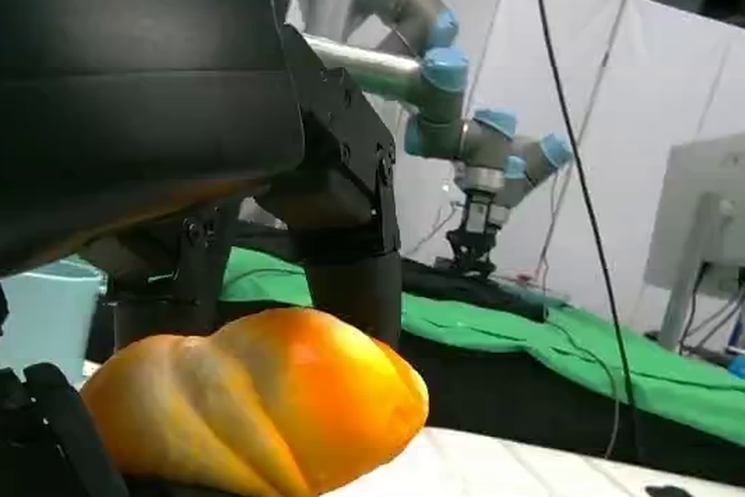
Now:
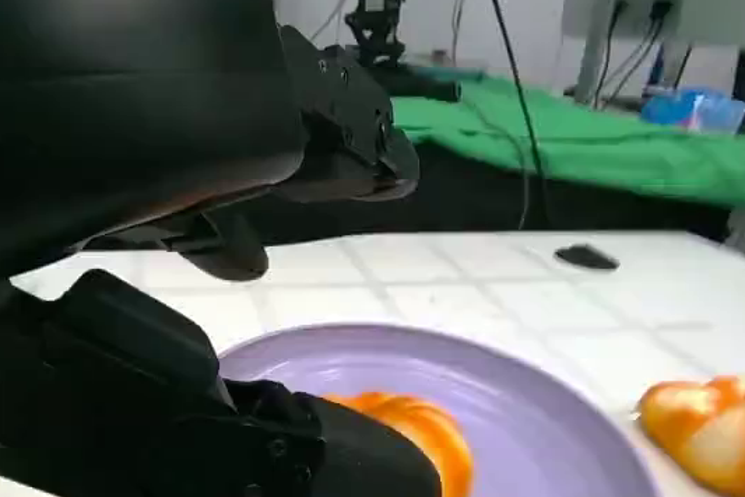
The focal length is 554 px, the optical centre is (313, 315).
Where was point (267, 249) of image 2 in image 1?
hidden
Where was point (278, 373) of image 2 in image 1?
out of view
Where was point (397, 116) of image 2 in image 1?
[492, 326]
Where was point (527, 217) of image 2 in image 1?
[616, 447]
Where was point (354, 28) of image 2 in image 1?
[453, 244]
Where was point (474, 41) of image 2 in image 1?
[558, 275]
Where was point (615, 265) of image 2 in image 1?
out of view
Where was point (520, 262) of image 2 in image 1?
[609, 490]
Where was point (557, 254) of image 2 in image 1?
[649, 491]
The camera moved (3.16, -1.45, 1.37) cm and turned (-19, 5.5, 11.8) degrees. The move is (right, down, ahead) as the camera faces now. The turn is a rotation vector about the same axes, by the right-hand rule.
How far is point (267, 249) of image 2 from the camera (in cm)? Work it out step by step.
Match in image 1: hidden, so can't triangulate
Depth by eye ≈ 49.7 cm
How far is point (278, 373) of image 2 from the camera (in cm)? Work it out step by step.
Match in image 1: out of view, so can't triangulate
Depth by eye ≈ 29.3 cm
